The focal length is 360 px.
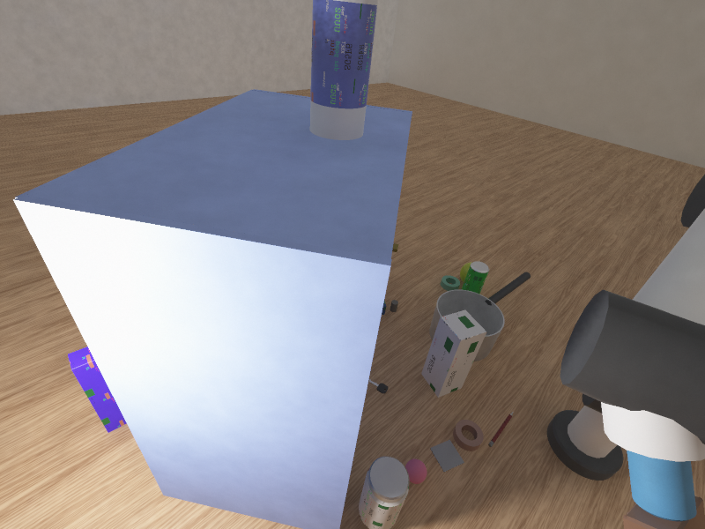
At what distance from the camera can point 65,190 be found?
0.995ft

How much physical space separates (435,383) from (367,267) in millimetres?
629

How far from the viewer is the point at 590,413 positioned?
2.201ft

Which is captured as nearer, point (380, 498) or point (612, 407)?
point (612, 407)

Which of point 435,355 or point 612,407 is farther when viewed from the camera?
point 435,355

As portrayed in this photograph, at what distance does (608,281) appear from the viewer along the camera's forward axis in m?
1.25

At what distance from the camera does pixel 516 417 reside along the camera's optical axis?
0.79 meters

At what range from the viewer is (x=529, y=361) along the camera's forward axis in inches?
36.21

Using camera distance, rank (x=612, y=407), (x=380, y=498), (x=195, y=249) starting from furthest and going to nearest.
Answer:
(x=380, y=498) → (x=612, y=407) → (x=195, y=249)

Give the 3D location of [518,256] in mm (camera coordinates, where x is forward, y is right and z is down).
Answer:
(1328, 614, -31)

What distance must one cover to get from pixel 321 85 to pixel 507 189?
1.62 m

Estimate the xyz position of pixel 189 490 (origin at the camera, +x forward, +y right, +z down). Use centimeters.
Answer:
(57.4, -26.1, 36.1)

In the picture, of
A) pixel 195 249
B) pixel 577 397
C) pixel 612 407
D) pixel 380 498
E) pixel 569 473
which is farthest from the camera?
pixel 577 397

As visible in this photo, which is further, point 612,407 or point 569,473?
point 569,473

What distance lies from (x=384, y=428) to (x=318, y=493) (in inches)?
10.44

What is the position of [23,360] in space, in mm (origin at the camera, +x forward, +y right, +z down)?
(787, -721, 210)

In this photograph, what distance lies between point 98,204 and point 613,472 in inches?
35.91

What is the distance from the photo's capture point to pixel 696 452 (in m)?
0.29

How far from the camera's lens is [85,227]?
287mm

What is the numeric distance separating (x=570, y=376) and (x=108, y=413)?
0.74m

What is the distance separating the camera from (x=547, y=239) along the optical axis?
145.2 centimetres

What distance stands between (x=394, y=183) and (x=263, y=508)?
53.6 cm

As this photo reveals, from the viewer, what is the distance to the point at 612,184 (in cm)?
204.2
